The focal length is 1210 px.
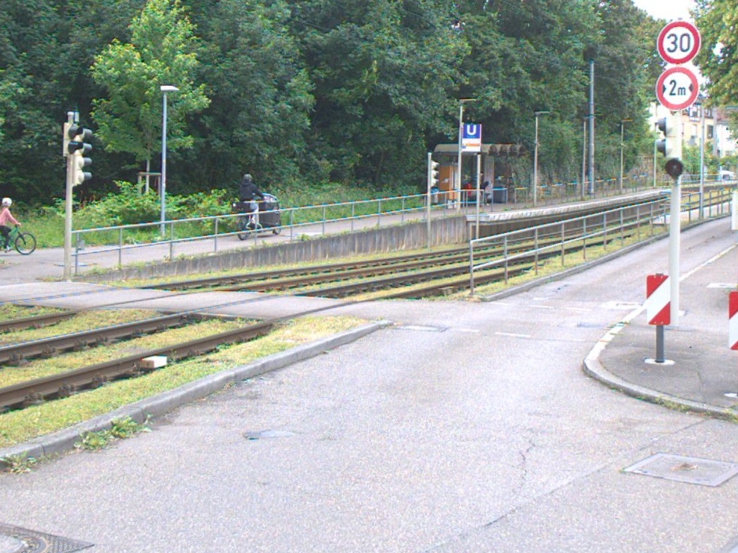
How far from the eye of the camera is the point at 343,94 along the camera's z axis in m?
45.1

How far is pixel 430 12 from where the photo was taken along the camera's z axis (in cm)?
5347

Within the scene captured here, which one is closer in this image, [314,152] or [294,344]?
[294,344]

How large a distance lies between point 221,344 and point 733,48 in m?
24.5

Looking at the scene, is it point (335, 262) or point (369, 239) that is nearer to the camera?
point (335, 262)

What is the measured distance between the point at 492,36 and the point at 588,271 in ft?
104

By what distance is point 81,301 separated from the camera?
19.5m

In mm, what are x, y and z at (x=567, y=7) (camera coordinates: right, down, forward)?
(10738, -13866, 65143)

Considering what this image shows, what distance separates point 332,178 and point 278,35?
13.1 metres

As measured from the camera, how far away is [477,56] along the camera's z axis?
56.6 m

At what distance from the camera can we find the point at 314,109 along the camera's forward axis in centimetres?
4187

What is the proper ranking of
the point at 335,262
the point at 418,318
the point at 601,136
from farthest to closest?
the point at 601,136
the point at 335,262
the point at 418,318

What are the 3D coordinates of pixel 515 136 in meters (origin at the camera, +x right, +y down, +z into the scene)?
(7.59, -6.92, 62.40)

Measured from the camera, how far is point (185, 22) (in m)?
41.8

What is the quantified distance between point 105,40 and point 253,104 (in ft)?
17.1

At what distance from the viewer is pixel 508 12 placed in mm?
56128

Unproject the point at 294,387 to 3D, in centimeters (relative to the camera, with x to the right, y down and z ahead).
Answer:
(-67, 95, 1089)

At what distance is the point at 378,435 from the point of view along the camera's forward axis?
28.7 feet

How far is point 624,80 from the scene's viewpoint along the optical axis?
7518 cm

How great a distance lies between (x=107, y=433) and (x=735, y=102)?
27767 millimetres

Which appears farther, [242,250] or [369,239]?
[369,239]

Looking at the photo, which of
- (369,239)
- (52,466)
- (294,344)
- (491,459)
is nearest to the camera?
(52,466)

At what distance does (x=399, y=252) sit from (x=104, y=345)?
23.7 metres
